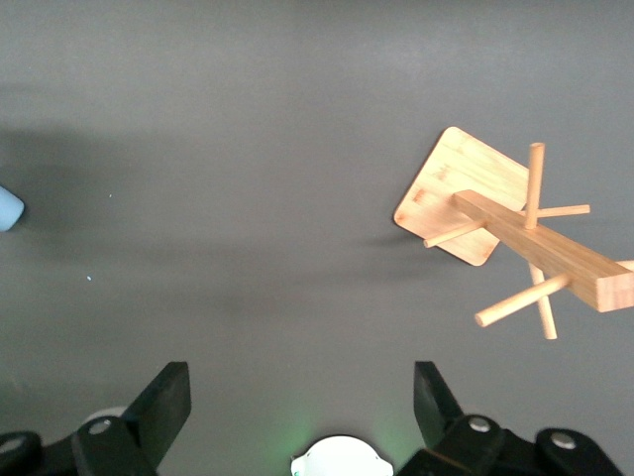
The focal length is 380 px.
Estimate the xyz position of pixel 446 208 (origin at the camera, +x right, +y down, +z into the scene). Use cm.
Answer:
(18.7, -4.5, 56.6)

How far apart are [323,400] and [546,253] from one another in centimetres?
49.7

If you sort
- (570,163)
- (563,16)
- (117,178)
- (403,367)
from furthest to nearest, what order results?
(403,367)
(117,178)
(570,163)
(563,16)

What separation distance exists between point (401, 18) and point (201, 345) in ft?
1.958

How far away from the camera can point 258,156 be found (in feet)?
1.880

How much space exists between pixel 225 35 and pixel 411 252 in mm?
417

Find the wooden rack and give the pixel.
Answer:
(515, 239)

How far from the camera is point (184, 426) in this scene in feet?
2.338

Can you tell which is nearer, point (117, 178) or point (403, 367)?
point (117, 178)

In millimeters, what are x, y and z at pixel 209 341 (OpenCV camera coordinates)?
(-191, 177, 662)

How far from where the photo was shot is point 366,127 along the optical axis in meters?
0.554

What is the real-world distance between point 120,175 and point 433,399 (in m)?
0.603

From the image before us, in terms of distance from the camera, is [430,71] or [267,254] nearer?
[430,71]

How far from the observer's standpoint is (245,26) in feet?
1.727

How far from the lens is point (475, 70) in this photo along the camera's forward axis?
0.527 m

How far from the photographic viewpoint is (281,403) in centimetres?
68.8

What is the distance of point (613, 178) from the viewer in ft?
1.825

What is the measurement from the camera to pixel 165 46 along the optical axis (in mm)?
538
